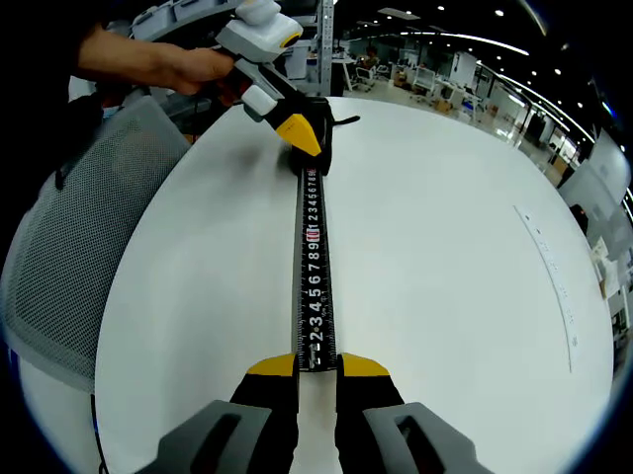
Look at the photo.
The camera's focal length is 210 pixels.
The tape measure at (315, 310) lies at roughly 12.7 centimeters from the camera.
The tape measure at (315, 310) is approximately 2.1 centimeters in width.
